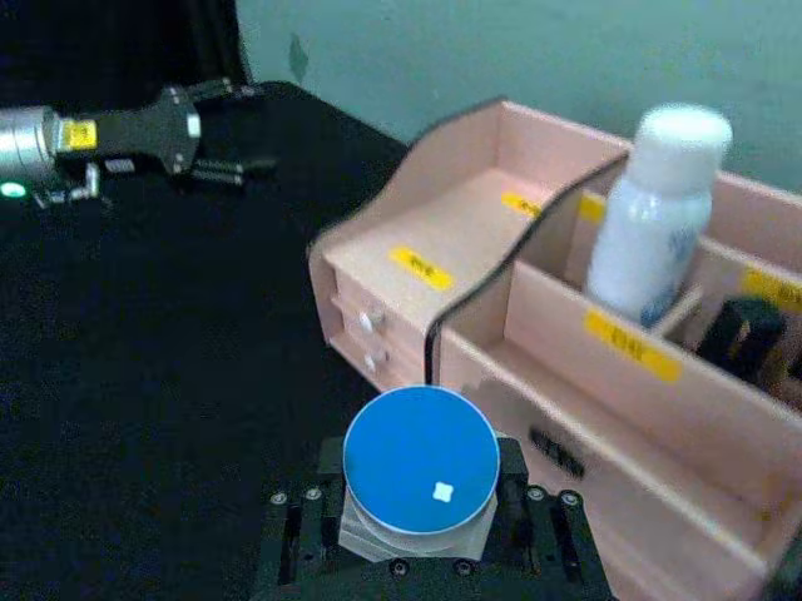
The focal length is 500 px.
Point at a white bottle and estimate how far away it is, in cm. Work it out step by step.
Location: (661, 199)
Edge pixels: (614, 311), (702, 107)
Apparent size = √((702 − 614)² + (311 − 107)²) = 222 px
Actual size ≈ 9.8 cm
Distance from the camera = focal length × actual size / apparent size = 500 × 9.8 / 222 = 22.1 cm
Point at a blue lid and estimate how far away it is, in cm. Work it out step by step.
Location: (421, 447)
Edge pixels: (345, 469), (497, 450)
Apparent size = √((497 − 345)² + (469 − 450)²) = 153 px
Actual size ≈ 4.5 cm
Distance from the camera = focal length × actual size / apparent size = 500 × 4.5 / 153 = 14.7 cm
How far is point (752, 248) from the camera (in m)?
0.280
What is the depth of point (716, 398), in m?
0.215
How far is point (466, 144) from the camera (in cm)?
36.8
